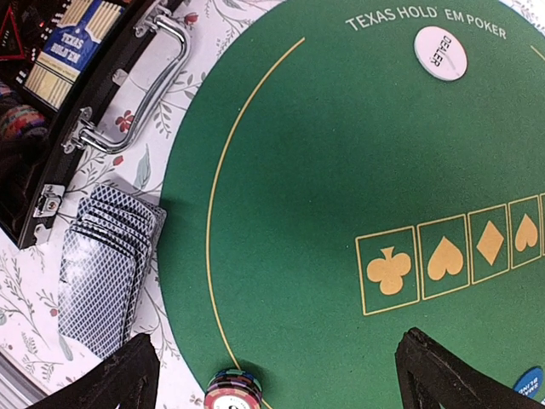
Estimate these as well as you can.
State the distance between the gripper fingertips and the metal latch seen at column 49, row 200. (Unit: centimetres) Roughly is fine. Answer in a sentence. From the end effector fingertips to the metal latch seen at column 49, row 200 it is 18 centimeters.
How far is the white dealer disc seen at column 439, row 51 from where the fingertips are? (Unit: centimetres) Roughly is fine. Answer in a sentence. The straight-line distance between the gripper tips and the white dealer disc seen at column 439, row 51 is 23 centimeters.
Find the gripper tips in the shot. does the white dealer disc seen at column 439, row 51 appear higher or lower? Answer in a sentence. The white dealer disc seen at column 439, row 51 is higher in the shot.
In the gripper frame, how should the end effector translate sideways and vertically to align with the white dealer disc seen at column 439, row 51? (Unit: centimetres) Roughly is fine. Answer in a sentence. To center the white dealer disc seen at column 439, row 51 on the tool axis, the gripper moves 13 centimeters to the right and 12 centimeters up.
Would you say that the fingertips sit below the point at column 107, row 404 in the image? No.
